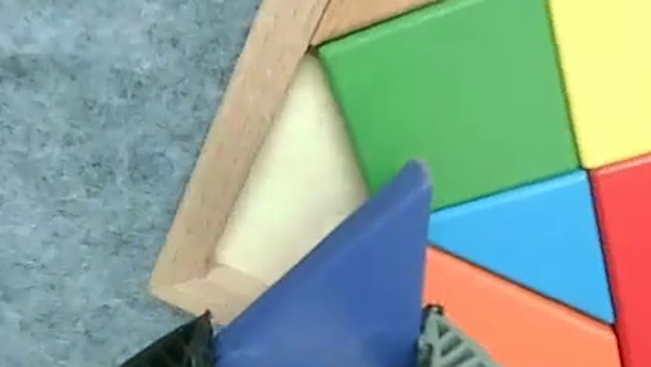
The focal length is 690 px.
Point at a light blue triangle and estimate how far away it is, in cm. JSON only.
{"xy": [531, 235], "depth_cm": 12.6}
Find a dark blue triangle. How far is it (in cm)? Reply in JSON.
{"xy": [321, 349], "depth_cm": 12.1}
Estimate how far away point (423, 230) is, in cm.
11.3
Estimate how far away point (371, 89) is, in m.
0.12
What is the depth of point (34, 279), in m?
0.16
